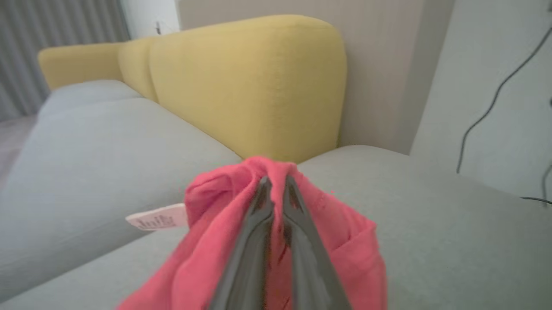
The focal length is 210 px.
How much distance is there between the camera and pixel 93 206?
1.310 feet

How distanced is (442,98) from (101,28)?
361.1cm

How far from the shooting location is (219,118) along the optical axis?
0.71 meters

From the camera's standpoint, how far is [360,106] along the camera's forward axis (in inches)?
26.13

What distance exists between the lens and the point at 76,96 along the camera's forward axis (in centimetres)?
132.9

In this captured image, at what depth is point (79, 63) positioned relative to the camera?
1883mm

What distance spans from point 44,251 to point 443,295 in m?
0.58

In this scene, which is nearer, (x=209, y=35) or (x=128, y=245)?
(x=128, y=245)

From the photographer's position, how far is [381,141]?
0.66 meters

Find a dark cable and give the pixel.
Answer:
(487, 112)

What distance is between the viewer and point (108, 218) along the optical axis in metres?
0.39

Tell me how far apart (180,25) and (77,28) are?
80.22 inches

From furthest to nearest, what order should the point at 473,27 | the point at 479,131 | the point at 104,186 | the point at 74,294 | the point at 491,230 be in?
the point at 479,131, the point at 473,27, the point at 104,186, the point at 491,230, the point at 74,294

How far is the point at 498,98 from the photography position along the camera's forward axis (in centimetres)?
52.2

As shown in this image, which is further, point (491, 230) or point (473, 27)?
point (473, 27)

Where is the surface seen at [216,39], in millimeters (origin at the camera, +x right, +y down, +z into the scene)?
(-182, -382, 631)

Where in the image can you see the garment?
[207, 241]

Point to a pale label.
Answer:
(157, 219)

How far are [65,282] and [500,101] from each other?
0.95 metres

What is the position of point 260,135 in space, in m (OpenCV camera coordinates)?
(-0.042, -0.078, 0.571)
